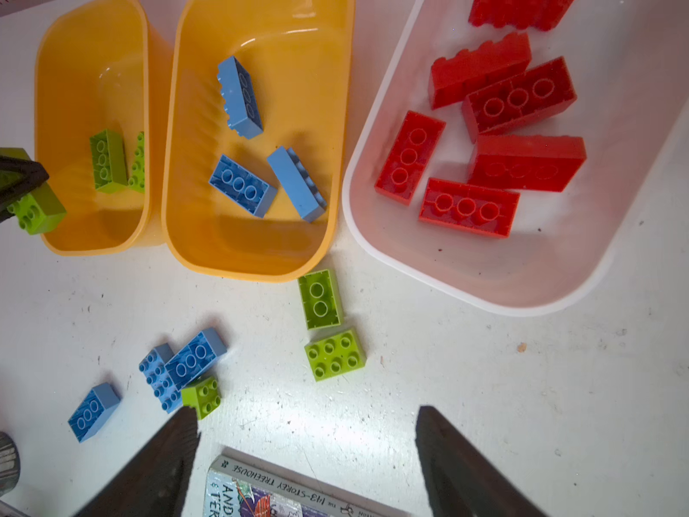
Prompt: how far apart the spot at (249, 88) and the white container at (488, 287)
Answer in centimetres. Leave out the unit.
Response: 28.6

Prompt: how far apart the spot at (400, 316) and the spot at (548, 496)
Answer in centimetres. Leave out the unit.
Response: 16.5

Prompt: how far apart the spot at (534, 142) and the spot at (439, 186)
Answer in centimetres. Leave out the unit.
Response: 6.4

